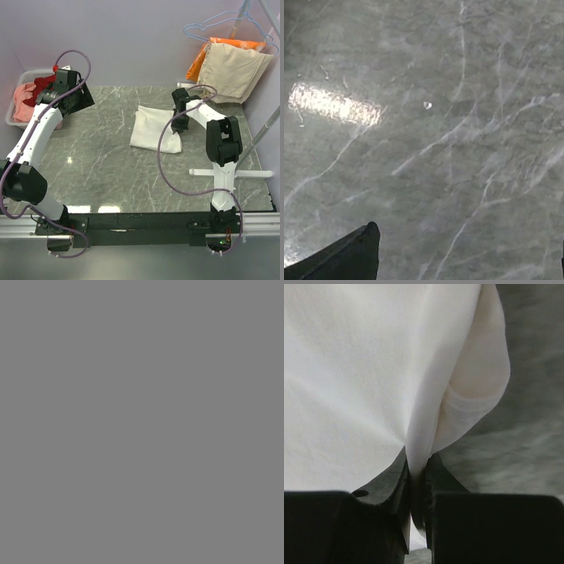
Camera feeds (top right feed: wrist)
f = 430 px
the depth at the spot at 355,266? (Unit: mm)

126 mm

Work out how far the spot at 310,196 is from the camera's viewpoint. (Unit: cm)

37 cm

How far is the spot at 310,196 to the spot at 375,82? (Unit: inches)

4 in

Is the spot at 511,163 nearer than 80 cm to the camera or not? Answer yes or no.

yes

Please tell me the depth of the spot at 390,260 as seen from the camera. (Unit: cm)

37 cm

